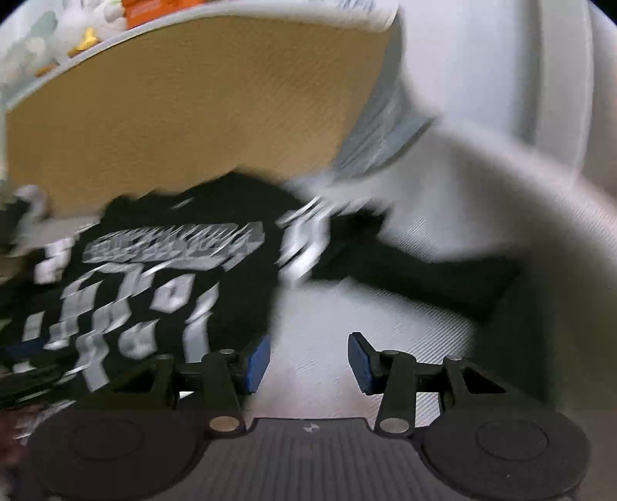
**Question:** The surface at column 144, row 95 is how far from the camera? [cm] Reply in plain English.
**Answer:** The surface at column 144, row 95 is at a depth of 43.7 cm.

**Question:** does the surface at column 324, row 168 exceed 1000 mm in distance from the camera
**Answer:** nope

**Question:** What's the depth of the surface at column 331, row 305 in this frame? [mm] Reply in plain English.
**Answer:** In camera coordinates, the surface at column 331, row 305 has a depth of 280 mm.

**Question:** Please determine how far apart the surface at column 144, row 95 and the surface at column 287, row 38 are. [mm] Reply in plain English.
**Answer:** The distance from the surface at column 144, row 95 to the surface at column 287, row 38 is 310 mm.

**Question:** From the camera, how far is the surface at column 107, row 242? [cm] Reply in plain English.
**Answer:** In camera coordinates, the surface at column 107, row 242 has a depth of 39.4 cm.

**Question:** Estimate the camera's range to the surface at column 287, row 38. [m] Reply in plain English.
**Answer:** The distance between the lens and the surface at column 287, row 38 is 0.380 m.

